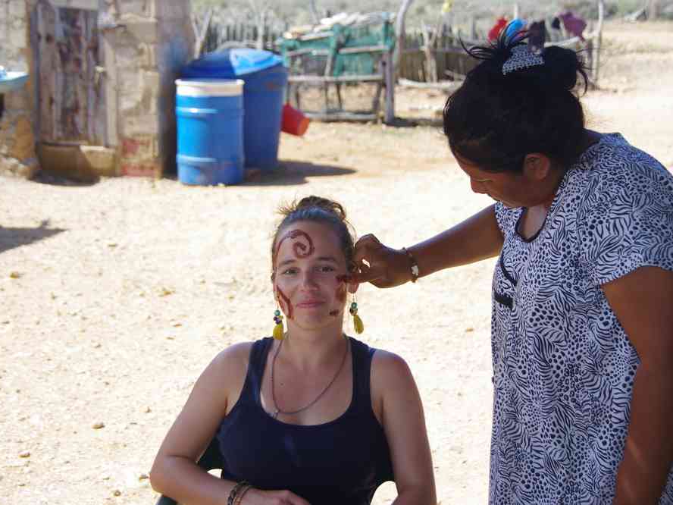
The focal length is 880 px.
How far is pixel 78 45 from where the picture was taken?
9.08m

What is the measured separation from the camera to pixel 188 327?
5050 millimetres

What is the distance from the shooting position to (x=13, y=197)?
826cm

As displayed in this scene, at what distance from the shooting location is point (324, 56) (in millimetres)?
13641

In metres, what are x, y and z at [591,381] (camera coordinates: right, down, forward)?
(0.50, 0.25, 1.72)

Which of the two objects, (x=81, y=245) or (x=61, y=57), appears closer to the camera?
(x=81, y=245)

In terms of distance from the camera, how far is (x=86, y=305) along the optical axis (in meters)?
5.38

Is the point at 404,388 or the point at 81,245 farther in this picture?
the point at 81,245

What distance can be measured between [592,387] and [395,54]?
1324 centimetres

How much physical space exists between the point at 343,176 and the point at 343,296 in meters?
7.48

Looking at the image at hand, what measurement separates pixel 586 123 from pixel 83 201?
23.0 ft

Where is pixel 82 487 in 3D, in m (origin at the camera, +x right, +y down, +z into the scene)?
(-0.96, 0.89, 3.33)

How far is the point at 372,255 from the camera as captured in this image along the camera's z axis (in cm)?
228

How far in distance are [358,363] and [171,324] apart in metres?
3.16

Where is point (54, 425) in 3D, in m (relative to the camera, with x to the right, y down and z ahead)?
(-1.22, 0.75, 3.81)

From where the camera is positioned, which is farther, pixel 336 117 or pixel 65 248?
pixel 336 117

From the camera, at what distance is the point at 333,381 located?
2100 mm

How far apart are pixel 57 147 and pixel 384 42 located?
5.99 m

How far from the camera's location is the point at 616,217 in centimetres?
162

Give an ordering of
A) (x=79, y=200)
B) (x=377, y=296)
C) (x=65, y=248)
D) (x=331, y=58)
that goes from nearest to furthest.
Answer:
1. (x=377, y=296)
2. (x=65, y=248)
3. (x=79, y=200)
4. (x=331, y=58)

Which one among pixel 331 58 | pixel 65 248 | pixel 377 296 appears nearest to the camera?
pixel 377 296

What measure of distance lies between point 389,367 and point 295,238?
1.30 feet

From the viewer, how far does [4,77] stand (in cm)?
853
